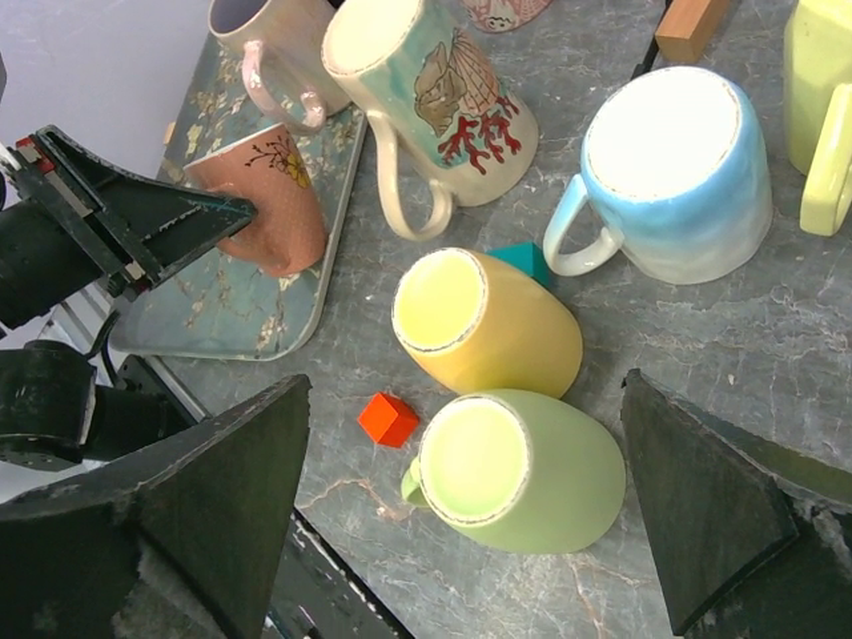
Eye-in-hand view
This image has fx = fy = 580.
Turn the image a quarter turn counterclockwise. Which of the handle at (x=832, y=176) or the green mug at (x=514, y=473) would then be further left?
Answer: the handle
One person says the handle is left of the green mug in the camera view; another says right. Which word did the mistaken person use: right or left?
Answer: left
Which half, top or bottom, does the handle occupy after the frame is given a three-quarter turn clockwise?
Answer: top
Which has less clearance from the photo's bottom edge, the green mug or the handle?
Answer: the green mug
